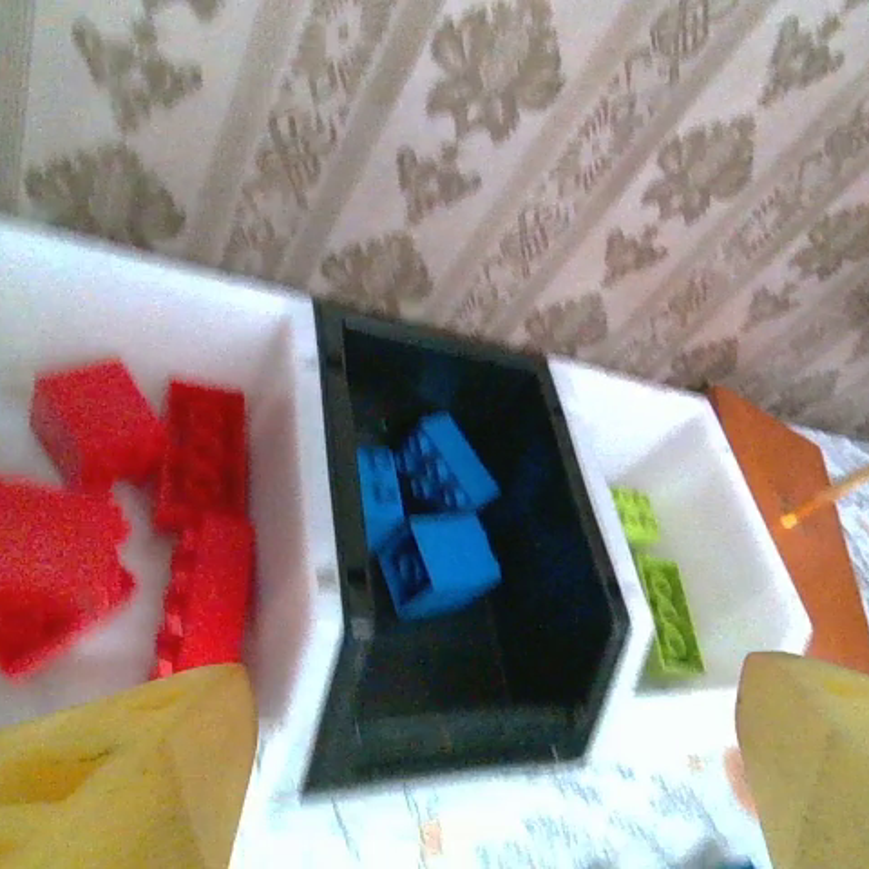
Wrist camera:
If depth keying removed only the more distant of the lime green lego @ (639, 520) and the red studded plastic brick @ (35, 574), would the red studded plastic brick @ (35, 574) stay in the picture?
Yes.
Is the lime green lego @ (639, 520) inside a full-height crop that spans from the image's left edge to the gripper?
No.
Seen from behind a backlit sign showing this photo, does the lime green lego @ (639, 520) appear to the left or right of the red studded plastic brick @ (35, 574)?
Left.
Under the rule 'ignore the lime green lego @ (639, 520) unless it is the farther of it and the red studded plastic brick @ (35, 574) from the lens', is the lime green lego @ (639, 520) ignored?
No.
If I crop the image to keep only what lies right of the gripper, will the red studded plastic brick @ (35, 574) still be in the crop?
No.
